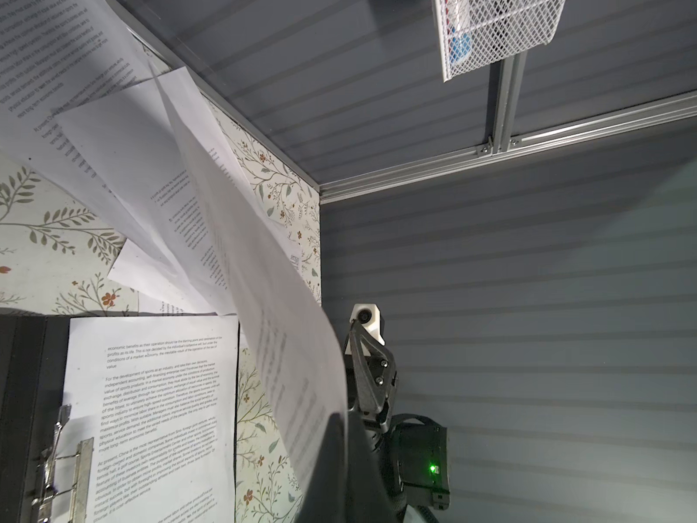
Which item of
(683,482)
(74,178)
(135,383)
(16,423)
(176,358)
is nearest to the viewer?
(16,423)

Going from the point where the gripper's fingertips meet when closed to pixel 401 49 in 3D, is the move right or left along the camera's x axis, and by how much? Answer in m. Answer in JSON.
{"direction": "right", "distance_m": 0.083}

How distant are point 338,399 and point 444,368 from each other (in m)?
0.635

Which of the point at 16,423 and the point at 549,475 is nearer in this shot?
the point at 16,423

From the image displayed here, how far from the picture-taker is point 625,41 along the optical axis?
45.4 cm

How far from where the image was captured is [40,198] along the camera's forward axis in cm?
25.9

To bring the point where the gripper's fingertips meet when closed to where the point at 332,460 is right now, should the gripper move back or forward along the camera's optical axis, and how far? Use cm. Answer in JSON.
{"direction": "back", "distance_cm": 2.1}

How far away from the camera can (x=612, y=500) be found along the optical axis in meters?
0.517

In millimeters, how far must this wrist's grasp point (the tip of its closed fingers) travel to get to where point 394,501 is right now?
304

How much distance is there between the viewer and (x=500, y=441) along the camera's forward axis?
0.594 metres

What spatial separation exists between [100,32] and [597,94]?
0.777 metres

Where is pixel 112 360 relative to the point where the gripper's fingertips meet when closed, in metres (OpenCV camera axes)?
(-0.236, 0.042, 0.197)

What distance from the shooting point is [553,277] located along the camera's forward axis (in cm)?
60.9

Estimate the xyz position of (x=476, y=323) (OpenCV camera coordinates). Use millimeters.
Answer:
(279, 128, 651)

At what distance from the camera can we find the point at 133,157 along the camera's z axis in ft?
1.098

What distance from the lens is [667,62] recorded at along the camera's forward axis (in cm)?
49.5

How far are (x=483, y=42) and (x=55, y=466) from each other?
54.3 cm

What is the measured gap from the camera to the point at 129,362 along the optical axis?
0.305 meters

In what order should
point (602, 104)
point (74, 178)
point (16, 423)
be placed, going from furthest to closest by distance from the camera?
point (602, 104) > point (74, 178) > point (16, 423)

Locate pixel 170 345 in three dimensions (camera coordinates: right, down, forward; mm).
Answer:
(-217, 96, 351)

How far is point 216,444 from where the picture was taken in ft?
1.309

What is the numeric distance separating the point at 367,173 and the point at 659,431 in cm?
74.5

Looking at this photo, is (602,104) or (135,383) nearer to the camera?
(135,383)

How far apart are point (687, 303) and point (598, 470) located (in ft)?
1.035

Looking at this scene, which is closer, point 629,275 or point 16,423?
point 16,423

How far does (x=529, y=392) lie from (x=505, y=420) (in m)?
0.073

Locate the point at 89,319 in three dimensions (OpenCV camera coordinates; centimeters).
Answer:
(-25.0, 5.2, 27.7)
